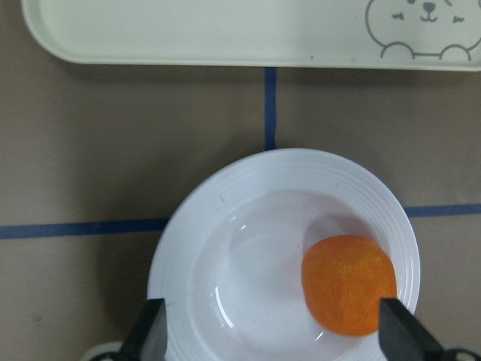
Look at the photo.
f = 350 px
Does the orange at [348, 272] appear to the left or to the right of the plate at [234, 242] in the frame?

right

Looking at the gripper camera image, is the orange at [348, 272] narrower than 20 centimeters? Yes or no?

Yes.

